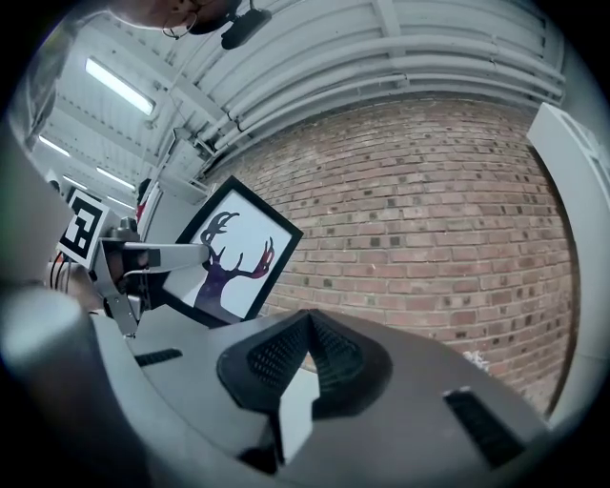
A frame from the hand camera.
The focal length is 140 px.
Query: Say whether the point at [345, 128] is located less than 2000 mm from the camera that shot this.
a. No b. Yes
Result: b
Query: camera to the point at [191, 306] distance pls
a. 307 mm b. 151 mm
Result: b
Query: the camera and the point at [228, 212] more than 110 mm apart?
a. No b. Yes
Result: b
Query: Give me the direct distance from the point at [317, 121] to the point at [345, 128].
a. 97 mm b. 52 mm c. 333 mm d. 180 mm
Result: c
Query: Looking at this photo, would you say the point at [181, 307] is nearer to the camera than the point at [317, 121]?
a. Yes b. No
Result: a
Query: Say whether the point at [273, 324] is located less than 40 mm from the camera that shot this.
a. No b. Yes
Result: a
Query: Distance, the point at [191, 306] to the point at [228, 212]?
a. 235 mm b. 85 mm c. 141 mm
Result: c
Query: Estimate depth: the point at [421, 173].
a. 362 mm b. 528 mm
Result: b
